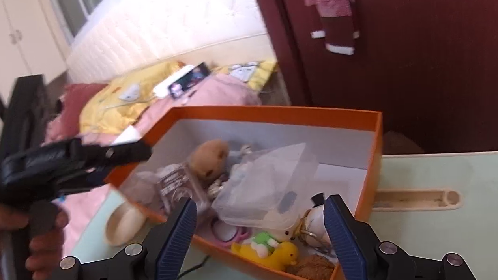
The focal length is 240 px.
1. Asked to hand over the left-hand one of the two as seen in the picture, which would you give, the yellow duck toy at (285,254) or the small plush toy at (208,158)?
the small plush toy
2. If the small plush toy at (208,158) is ranked as less distant from the camera than the yellow duck toy at (285,254), is that ranking correct or wrong?
wrong
3. To drag the small plush toy at (208,158) away from the yellow duck toy at (285,254), should I pull it rightward in the picture?
no
4. If a banner gradually covered the image from the top down, which of the yellow duck toy at (285,254) or the small plush toy at (208,158) would be hidden first?
the small plush toy
